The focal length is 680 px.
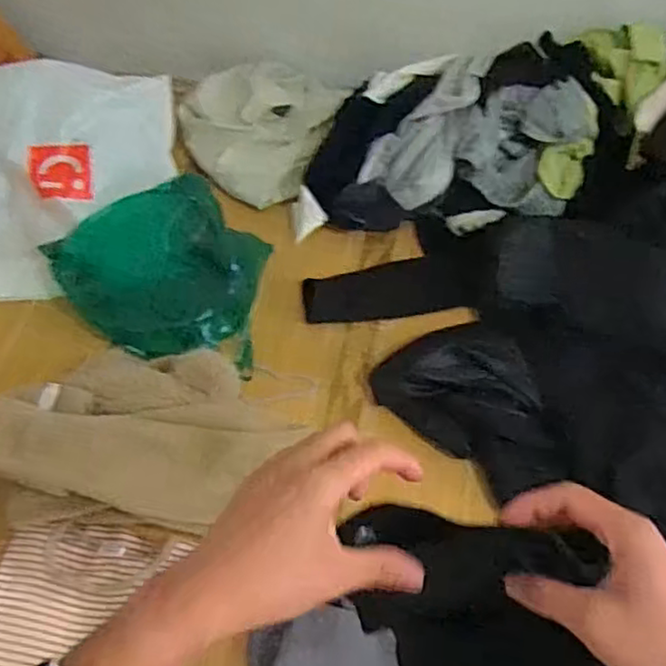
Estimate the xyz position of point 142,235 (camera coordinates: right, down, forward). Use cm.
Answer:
(-36.4, -18.6, 132.4)

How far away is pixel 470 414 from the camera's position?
3.695 ft

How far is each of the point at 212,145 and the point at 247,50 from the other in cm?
41.9

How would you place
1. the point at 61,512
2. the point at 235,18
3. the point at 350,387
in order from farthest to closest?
the point at 235,18, the point at 350,387, the point at 61,512

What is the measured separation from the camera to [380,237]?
1.393m

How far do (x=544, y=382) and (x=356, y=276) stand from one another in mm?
465

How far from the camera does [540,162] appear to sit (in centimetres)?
130.3

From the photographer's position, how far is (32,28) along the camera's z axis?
162.3cm

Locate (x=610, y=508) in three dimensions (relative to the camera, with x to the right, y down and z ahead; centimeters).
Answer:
(15.5, 9.8, 36.7)

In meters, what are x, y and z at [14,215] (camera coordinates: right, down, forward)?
(-0.629, -0.231, 1.382)

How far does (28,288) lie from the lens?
1.372 meters

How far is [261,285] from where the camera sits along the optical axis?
1.326 metres

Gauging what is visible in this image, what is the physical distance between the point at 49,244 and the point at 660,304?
111.5cm

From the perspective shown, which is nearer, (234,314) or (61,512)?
(61,512)

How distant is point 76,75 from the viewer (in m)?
1.391

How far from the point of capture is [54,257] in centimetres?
131.9

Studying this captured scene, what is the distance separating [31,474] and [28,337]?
414 millimetres

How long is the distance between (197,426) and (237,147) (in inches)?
25.95

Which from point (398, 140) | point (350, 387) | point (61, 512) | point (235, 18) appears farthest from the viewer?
point (235, 18)

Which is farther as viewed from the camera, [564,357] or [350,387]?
[350,387]

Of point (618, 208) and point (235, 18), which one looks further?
point (235, 18)

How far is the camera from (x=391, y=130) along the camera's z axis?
4.489ft

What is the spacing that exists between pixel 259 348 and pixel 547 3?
110.8cm
